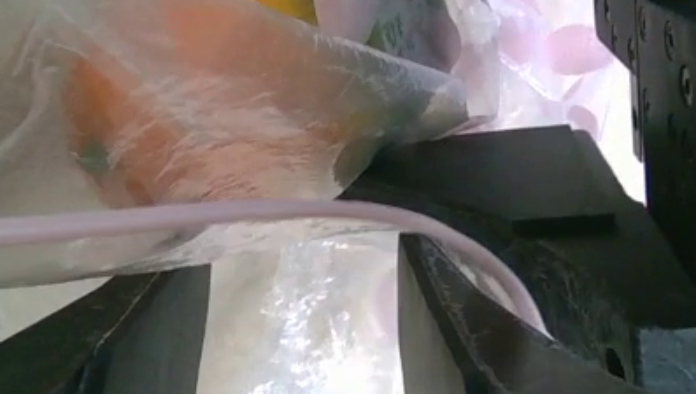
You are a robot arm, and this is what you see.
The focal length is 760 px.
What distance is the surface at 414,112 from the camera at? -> 0.17m
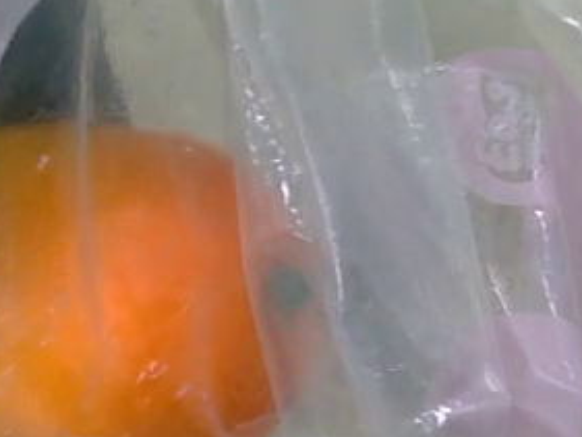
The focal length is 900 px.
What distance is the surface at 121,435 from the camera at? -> 0.11m
